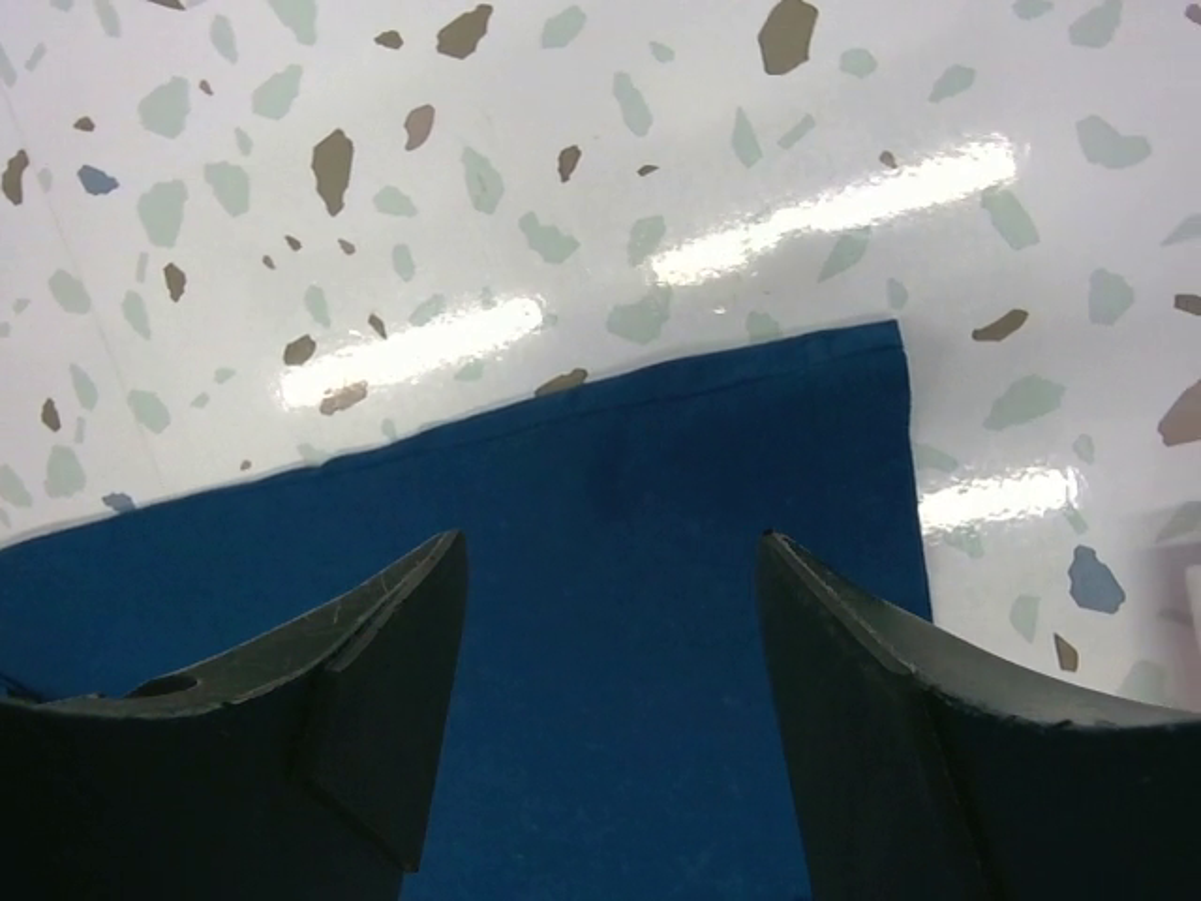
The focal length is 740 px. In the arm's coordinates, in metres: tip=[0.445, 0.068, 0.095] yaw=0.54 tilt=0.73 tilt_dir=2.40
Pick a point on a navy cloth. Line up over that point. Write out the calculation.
Navy cloth: at (614, 761)
Going straight down, the gripper lands at: (675, 474)
Error right in the image ≈ -0.021 m
Error up in the image ≈ -0.104 m
Image right, in the arm's axes = (cos(yaw), sin(yaw)) = (cos(0.54), sin(0.54)) = (0.858, 0.514)
Image up, in the arm's axes = (-sin(yaw), cos(yaw)) = (-0.514, 0.858)
Move = error right × image right + error up × image up = -0.021 × (0.858, 0.514) + (-0.104) × (-0.514, 0.858) = (0.035, -0.100) m
Goal = tip + move = (0.445, 0.068) + (0.035, -0.100) = (0.480, -0.032) m
Length of the move = √(0.035² + (-0.100)²) = 0.106 m
Lined up before the move (within 0.02 m)? 0.106 ≥ 0.02, so no
